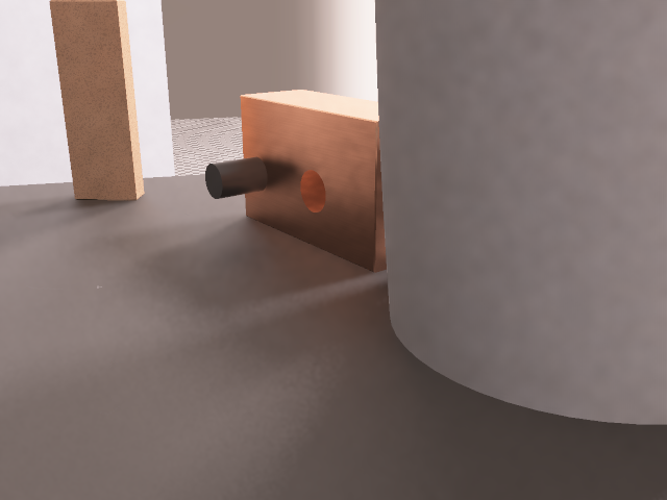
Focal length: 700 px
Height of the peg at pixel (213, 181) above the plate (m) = 0.026
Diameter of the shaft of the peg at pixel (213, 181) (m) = 0.018
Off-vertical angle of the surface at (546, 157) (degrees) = 4
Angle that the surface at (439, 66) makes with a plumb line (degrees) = 3
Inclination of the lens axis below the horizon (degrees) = 19
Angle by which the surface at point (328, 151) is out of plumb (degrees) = 0
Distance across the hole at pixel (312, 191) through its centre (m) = 0.020
